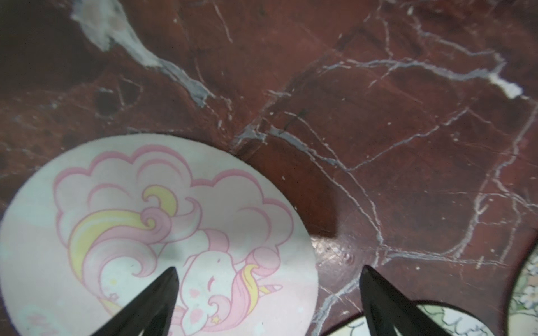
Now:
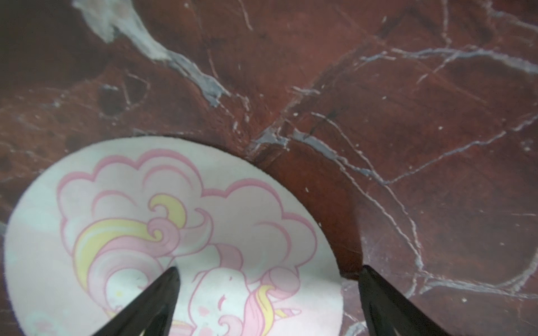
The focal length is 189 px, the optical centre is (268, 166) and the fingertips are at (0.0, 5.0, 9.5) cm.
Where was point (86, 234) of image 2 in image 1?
[82, 226]
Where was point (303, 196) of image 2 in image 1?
[281, 183]
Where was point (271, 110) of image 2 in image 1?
[251, 109]
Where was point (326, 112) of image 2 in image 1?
[297, 111]
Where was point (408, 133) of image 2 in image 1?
[364, 128]
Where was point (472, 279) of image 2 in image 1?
[422, 249]
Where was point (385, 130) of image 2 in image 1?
[345, 126]
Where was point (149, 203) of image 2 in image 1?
[142, 194]
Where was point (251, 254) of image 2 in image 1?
[236, 236]
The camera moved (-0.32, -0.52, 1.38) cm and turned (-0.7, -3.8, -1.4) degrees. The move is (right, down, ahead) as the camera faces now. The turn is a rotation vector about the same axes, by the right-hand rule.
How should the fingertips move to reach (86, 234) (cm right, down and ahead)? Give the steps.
In image 1: (82, 226)
Lens distortion: small
Without the rotation = (82, 226) rotated by (0.7, 3.8, 1.4) degrees = (105, 216)
Disparity in x = 105 - 86 = 19 px
Pixels from centre = 105 - 268 = -163 px
Depth = (focal length * move right - pixels from centre * move ahead) / disparity = (189 * (-0.32) - (-163) * 1.38) / 19 = (-60.48 - (-224.94)) / 19 = 164.46 / 19 = 8.7 cm
Right of the camera: about -8.5 cm
Down from the camera: about 2.9 cm
From the fingertips = (right, down, depth) - fingertips = (-8.5, 2.9, 8.7) - (0.0, 5.0, 9.5) = (-8.5, -2.1, -0.8) cm
Between the fingers? no
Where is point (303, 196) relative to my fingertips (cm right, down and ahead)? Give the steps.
In image 1: (281, 183)
Lens distortion: small, but non-square pixels can throw off triangulation
Depth by eye: about 8.8 cm
Right of the camera = (x - centre x) * depth / focal length = (303 - 268) * 8.8 / 189 = 1.6 cm
Down from the camera = (y - centre y) * depth / focal length = (196 - 166) * 8.8 / 189 = 1.4 cm
From the fingertips = (right, down, depth) - fingertips = (1.6, 1.4, 8.8) - (0.0, 5.0, 9.5) = (1.6, -3.6, -0.7) cm
Between the fingers? no
